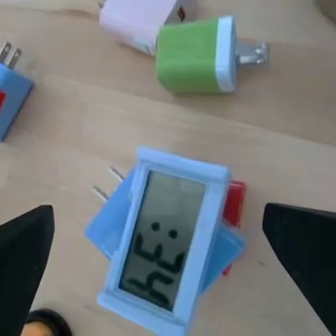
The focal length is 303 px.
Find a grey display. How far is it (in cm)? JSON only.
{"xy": [165, 239], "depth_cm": 11.0}
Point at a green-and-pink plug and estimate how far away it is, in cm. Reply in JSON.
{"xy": [196, 50], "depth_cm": 15.1}
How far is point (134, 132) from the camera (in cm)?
19.4
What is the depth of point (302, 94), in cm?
15.8
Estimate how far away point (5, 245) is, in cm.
7.4
